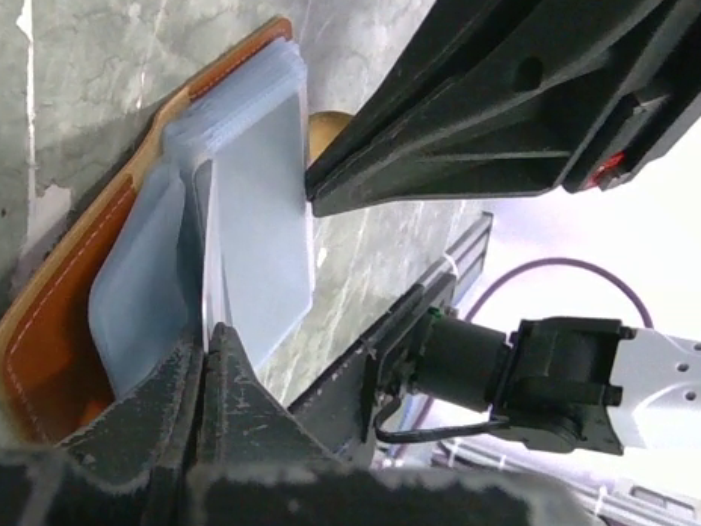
(1) How far away does the surface at (120, 351) sit from the point where this was shot?
A: 370 mm
B: 76 mm
C: 129 mm
D: 218 mm
Solution: C: 129 mm
(2) From where this photo was taken, how far away is the surface at (189, 150)?
A: 19 mm
B: 39 mm
C: 159 mm
D: 79 mm
Solution: C: 159 mm
(3) For this image, determine the depth of the surface at (594, 362).
A: 148 mm
B: 256 mm
C: 445 mm
Solution: C: 445 mm
(4) What's the depth to the surface at (245, 433)?
A: 83 mm
B: 135 mm
C: 219 mm
Solution: A: 83 mm
(5) If I'm looking through this camera, how far away is the surface at (236, 186)?
A: 358 mm
B: 179 mm
Solution: B: 179 mm
